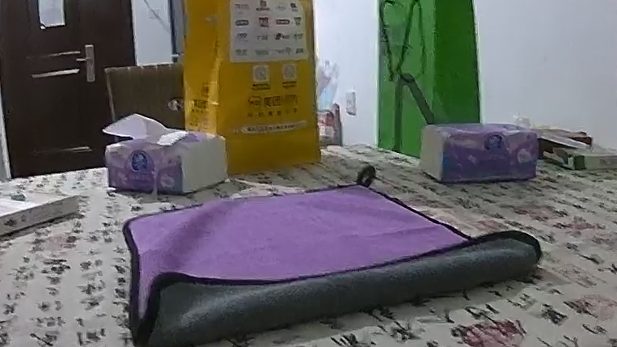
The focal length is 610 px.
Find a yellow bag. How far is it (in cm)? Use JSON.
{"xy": [251, 64], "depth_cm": 79.7}
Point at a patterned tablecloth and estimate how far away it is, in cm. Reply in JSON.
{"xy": [0, 315], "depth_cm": 40.6}
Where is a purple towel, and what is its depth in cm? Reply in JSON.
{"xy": [291, 234], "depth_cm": 53.5}
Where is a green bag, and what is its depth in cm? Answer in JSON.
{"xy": [428, 68], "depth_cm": 85.2}
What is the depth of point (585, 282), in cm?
38.8
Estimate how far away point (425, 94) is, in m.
0.87
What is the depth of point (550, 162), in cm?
81.2
